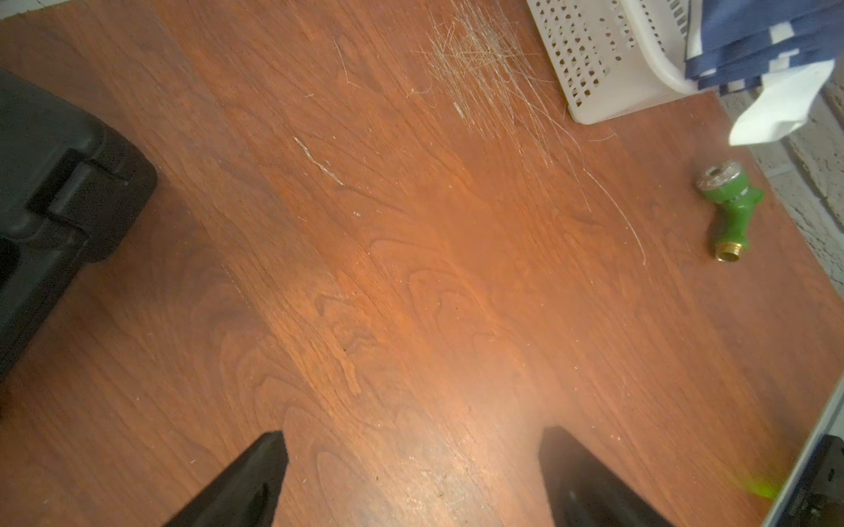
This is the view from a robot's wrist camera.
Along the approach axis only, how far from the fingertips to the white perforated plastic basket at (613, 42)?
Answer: 0.249 meters
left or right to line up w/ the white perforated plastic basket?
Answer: Right
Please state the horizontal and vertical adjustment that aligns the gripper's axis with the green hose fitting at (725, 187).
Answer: 0.339 meters right, then 0.014 meters up
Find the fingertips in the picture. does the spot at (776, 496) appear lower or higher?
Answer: Lower
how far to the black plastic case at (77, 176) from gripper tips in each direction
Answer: 0.180 meters left, then 0.058 meters up, then 0.097 meters forward
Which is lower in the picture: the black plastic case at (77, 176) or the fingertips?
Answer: The fingertips
